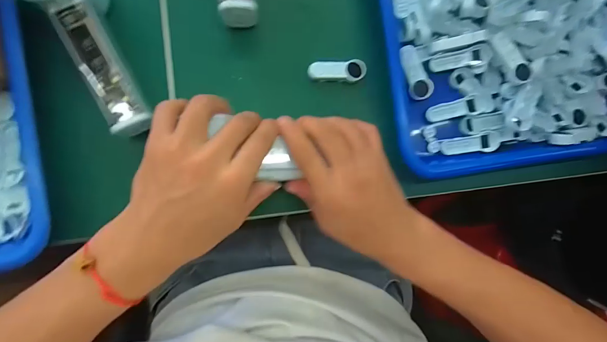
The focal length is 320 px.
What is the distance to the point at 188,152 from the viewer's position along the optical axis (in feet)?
0.660

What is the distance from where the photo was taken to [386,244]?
252 mm

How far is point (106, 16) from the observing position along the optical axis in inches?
10.32

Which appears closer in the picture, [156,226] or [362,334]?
[156,226]

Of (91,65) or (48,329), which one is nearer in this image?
(48,329)

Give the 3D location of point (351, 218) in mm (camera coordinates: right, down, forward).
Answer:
(37, 36, 249)

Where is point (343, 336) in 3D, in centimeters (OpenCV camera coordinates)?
(3.7, 15.5, 30.4)

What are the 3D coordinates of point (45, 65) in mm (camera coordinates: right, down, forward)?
(-197, -81, 246)

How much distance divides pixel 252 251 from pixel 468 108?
26.6 centimetres

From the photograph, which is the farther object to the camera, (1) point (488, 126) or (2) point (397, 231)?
(1) point (488, 126)

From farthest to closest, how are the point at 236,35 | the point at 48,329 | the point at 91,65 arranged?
the point at 236,35
the point at 91,65
the point at 48,329

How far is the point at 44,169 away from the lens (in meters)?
0.240

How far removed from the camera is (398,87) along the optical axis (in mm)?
279

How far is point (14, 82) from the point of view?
235mm

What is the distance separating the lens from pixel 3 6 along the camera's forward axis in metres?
0.236

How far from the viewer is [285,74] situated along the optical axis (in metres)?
0.307

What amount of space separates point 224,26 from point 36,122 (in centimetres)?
16.5

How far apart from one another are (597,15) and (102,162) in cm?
48.5

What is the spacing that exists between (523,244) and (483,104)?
1.379 ft

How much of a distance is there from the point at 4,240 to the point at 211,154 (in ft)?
0.625

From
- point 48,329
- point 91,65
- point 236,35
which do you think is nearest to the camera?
point 48,329

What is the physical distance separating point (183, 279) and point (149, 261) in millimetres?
188

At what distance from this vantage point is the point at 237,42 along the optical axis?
0.293 meters
